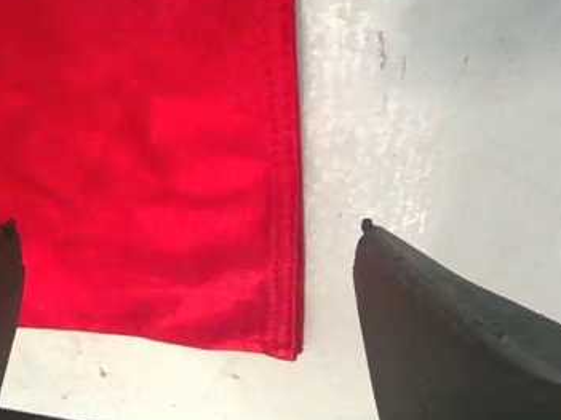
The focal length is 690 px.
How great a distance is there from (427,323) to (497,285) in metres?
0.115

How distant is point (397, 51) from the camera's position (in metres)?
0.156

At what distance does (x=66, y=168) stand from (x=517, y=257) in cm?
13.2

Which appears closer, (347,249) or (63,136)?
(63,136)

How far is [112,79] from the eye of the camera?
170mm

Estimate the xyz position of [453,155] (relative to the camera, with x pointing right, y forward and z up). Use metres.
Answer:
(0.042, 0.178, 0.014)

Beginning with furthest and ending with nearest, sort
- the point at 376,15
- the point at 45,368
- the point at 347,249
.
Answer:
1. the point at 45,368
2. the point at 347,249
3. the point at 376,15

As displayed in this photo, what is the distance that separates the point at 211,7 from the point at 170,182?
6.2cm

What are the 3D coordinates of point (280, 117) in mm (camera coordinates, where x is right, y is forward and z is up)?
(-1, 172, 23)

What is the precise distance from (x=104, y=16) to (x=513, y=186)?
111 mm

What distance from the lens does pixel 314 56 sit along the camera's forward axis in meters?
0.160

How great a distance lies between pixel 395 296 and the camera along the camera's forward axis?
0.405 feet

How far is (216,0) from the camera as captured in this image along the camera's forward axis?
15.0 cm

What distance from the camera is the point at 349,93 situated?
16.7cm

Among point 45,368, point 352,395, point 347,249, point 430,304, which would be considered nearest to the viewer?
point 430,304

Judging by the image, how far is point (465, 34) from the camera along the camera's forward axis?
0.151 metres

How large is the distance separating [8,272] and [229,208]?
82 mm

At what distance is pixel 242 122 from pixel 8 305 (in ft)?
0.245

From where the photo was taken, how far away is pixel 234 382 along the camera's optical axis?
0.931ft

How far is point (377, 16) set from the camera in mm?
150

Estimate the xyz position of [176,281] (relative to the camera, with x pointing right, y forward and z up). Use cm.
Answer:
(-3.6, 23.3, -2.4)

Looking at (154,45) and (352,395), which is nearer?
(154,45)
